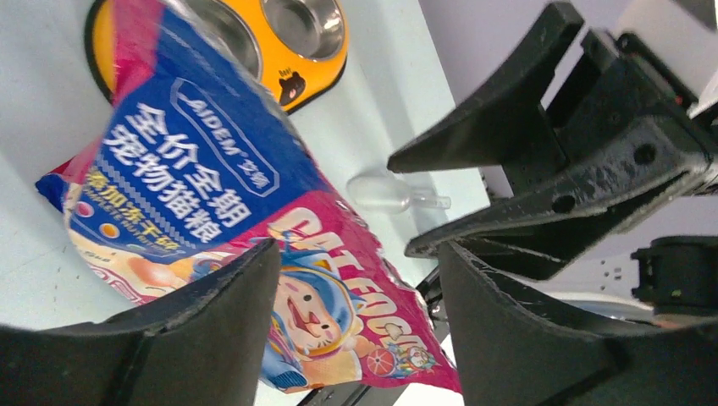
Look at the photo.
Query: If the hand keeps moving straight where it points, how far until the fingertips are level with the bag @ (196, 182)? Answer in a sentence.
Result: Depth-wise, along the approach, the bag @ (196, 182) lies in front of the fingers by 6.3 centimeters.
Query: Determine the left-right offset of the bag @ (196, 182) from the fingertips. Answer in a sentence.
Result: For the fingers to line up with the bag @ (196, 182), the hand should shift 9.3 centimeters left.
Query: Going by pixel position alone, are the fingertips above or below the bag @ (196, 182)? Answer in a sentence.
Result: In the shot, the fingertips are below the bag @ (196, 182).
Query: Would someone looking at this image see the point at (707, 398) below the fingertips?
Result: Yes.
